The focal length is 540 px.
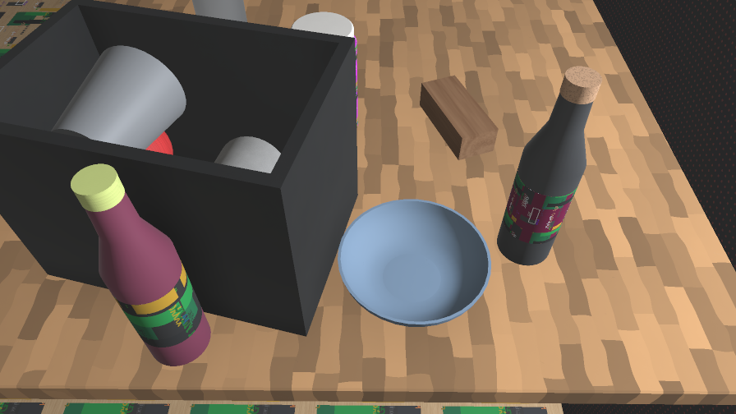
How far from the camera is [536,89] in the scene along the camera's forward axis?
81.8cm

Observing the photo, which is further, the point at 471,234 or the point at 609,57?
the point at 609,57

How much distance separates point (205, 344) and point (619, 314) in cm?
42.6

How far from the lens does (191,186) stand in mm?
407

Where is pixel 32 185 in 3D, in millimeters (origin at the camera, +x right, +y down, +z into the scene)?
(-288, -19, 464)

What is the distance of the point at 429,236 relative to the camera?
618 millimetres

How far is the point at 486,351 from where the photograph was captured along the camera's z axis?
538 millimetres

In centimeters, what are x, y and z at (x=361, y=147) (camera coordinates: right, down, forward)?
(-0.8, -8.1, 73.2)

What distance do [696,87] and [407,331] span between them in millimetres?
599

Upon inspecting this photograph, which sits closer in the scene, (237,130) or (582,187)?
(237,130)

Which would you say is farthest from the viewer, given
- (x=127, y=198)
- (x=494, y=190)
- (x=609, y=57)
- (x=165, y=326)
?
(x=609, y=57)

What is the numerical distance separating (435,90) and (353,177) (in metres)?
0.21

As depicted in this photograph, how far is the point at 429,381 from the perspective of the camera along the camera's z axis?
51.7 cm

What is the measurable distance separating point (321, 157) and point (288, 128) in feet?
0.47

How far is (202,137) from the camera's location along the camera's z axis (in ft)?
2.13

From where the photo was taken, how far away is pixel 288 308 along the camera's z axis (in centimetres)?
51.2

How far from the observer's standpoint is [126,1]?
987mm

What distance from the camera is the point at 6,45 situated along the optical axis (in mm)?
2409

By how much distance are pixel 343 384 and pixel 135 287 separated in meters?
0.21

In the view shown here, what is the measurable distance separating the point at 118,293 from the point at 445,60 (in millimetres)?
622

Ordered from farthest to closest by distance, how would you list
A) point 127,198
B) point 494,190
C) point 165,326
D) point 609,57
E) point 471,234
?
point 609,57 > point 494,190 > point 471,234 > point 165,326 > point 127,198

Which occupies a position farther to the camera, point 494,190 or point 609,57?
point 609,57

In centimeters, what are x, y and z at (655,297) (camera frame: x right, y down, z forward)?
(30.7, 9.7, 57.9)
